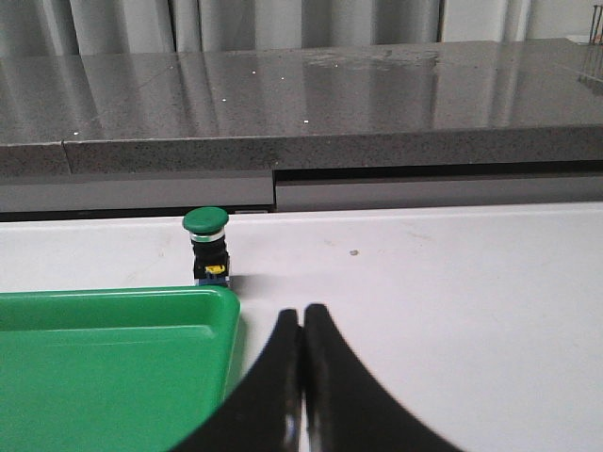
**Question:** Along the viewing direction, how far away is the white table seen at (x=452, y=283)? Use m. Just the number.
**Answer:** 0.43

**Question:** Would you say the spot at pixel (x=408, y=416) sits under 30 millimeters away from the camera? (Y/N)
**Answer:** N

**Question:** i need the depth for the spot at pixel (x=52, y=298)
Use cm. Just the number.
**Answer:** 39

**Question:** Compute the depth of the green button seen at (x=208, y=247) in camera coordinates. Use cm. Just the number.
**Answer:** 39

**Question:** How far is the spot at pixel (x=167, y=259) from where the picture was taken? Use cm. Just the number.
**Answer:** 48

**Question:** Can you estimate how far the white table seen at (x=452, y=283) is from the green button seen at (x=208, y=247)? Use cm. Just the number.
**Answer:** 22

